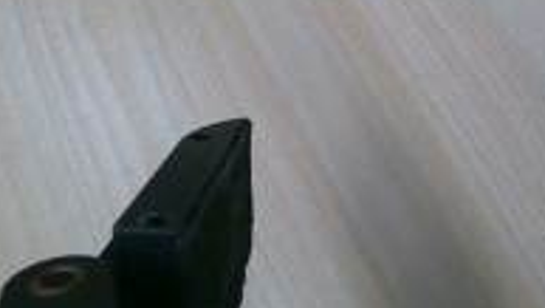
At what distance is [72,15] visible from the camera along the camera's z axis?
7.12 inches

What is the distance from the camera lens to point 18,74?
0.595ft

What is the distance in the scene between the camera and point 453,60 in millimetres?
150

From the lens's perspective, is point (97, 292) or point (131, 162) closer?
point (97, 292)

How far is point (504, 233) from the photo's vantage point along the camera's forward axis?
0.140 m

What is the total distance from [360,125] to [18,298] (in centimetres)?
10.0

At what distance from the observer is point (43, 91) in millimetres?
178

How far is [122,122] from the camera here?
0.170 m

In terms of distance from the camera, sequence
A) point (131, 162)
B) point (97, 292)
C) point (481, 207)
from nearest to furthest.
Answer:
point (97, 292) → point (481, 207) → point (131, 162)

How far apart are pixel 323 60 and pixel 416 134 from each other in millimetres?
31

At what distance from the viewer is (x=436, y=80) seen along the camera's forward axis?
5.93 inches

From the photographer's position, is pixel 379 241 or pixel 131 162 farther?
pixel 131 162

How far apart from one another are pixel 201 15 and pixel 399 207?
75 mm

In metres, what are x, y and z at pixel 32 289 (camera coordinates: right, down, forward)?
(-0.025, 0.014, 0.070)

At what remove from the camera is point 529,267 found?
137 millimetres

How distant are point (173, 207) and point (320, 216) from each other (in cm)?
7.9

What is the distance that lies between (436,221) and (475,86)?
3.5 centimetres

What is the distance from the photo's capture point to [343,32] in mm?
159

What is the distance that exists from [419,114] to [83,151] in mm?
90

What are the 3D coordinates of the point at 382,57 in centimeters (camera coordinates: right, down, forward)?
(2.9, -2.5, 15.5)

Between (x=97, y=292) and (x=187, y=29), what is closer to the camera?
(x=97, y=292)

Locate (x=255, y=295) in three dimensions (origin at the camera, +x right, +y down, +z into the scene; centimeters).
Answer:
(-0.3, 3.4, 15.2)

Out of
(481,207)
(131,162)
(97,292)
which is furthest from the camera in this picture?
(131,162)
